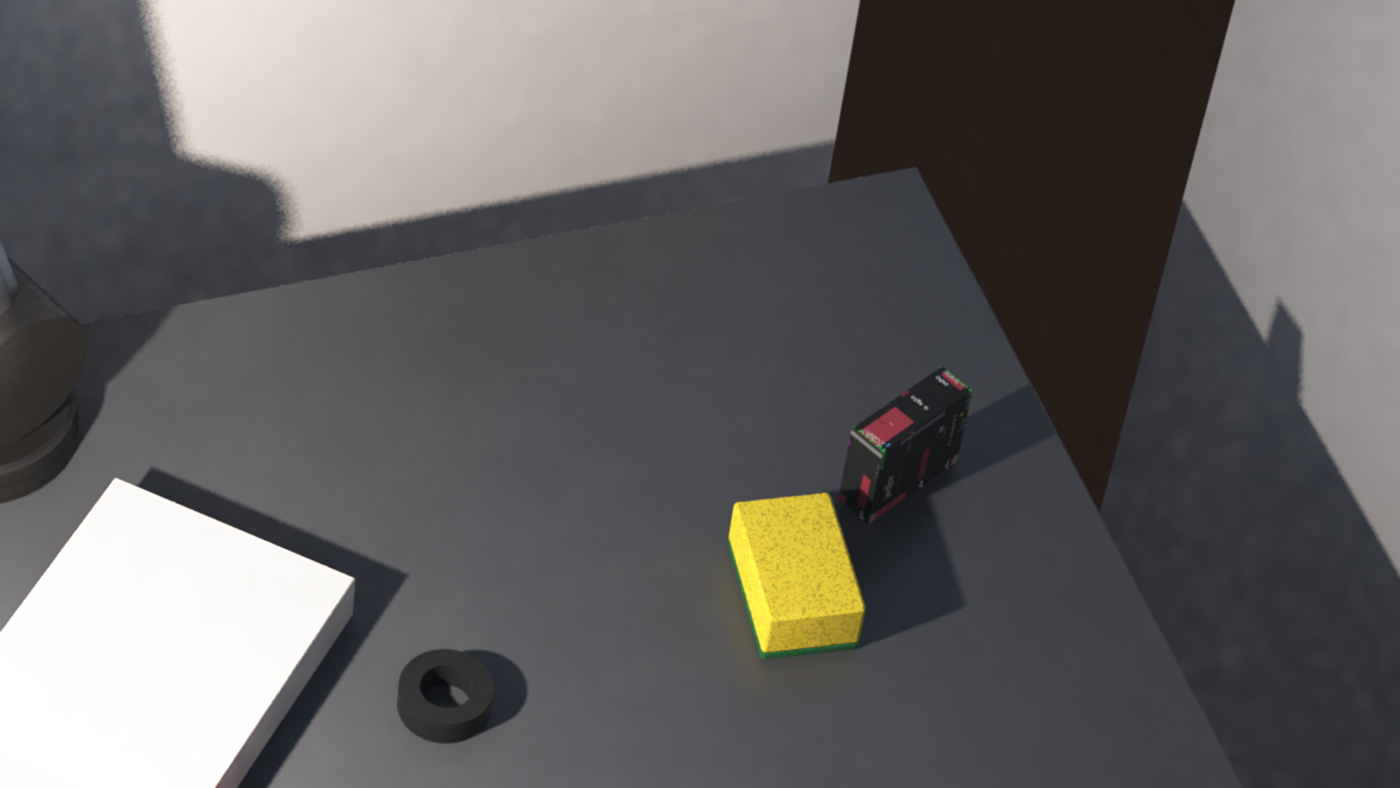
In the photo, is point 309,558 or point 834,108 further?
point 834,108

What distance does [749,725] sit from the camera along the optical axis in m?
2.610

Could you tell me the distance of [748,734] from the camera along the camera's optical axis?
260.6 cm

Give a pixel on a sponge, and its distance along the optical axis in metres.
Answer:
(796, 576), 2.640 metres

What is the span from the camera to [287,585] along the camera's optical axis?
8.530 feet

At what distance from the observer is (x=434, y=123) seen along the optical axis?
296.3 cm

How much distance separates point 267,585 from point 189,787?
15.7cm

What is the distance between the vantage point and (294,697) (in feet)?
8.476

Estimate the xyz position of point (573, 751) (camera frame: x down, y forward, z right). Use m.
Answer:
(0.214, 2.584, -0.076)

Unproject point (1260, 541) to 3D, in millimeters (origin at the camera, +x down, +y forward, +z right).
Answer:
(105, 3076, 399)

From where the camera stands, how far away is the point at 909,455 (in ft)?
8.879

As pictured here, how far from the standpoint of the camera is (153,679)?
2543mm

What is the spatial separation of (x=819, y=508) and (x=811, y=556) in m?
0.039

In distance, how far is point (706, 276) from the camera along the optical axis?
2.855 metres

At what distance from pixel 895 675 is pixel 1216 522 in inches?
22.18

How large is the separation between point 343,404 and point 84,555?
0.740 feet

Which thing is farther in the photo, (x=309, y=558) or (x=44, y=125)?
(x=44, y=125)

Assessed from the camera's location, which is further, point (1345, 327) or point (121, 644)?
point (1345, 327)
